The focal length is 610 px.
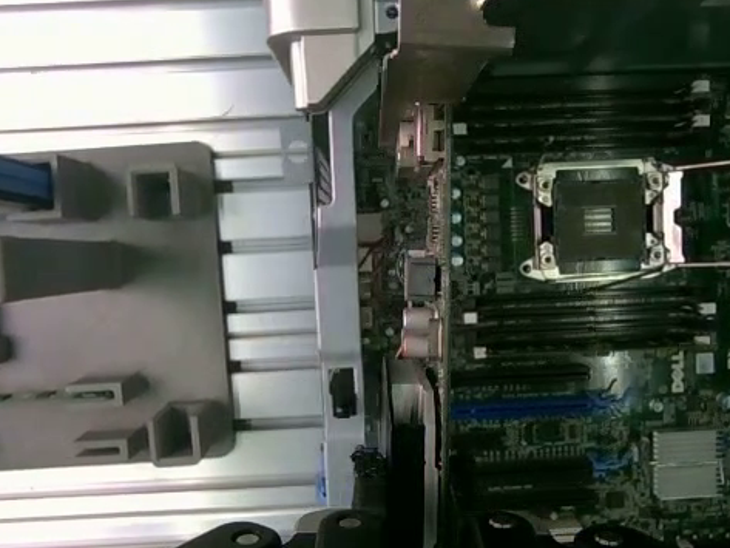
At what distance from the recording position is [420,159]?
0.154 meters

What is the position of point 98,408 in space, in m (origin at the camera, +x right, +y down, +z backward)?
(-0.176, 0.089, -0.402)

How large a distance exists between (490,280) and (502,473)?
12.5 cm

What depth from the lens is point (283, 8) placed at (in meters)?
0.233

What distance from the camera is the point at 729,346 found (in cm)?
37.9

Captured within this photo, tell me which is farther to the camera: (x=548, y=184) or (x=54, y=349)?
(x=54, y=349)

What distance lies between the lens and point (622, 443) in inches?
15.05

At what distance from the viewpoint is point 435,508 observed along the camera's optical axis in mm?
136

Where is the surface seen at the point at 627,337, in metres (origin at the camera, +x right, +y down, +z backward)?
(0.167, 0.040, -0.379)

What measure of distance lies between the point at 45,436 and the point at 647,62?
1.473 ft

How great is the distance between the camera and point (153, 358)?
1.327 feet

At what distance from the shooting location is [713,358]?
1.243 ft

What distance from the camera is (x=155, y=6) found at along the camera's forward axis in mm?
402

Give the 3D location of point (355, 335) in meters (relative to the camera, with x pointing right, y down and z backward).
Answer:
(-0.003, 0.024, -0.234)

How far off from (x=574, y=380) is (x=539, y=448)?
0.163ft

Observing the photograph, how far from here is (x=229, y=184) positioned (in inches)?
15.94

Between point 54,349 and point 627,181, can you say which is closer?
point 627,181

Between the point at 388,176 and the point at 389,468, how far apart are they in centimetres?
26.1

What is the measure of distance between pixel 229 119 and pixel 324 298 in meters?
0.214

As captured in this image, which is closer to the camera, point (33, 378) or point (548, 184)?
point (548, 184)

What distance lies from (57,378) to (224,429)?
0.379 ft
